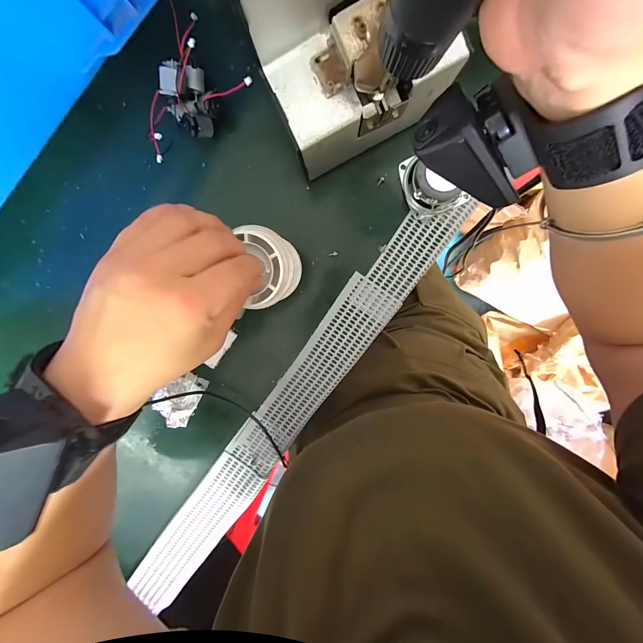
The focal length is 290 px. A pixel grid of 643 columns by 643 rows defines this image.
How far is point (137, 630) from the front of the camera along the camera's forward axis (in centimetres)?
22.6

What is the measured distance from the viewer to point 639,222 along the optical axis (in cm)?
13.1

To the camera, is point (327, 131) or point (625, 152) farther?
point (327, 131)

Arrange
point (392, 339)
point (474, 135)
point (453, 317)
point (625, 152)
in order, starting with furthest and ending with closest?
point (453, 317) > point (392, 339) > point (474, 135) > point (625, 152)

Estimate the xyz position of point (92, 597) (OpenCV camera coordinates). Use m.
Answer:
(-0.165, 0.200, 0.212)

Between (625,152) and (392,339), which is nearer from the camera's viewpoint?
(625,152)

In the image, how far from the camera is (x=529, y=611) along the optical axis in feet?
0.421

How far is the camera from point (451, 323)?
43.4 centimetres

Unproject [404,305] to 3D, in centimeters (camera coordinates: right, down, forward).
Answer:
(12.5, -2.4, 43.8)

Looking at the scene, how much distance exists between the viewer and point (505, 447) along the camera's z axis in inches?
7.49

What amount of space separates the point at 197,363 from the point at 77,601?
0.200 meters

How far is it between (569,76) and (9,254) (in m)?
0.448

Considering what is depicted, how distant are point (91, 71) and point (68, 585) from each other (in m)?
0.388

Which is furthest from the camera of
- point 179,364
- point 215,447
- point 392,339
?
point 392,339

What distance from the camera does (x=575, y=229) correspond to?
151 millimetres

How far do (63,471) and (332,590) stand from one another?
0.151 m

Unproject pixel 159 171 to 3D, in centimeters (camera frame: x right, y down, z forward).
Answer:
(-15.9, -14.7, 28.7)

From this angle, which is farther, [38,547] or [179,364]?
[38,547]

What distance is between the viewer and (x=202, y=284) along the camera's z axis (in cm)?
14.5

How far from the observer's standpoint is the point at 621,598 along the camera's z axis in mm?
119

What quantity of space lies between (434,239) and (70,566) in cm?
38.6

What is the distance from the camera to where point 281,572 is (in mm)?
182

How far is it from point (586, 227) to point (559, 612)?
0.572 ft
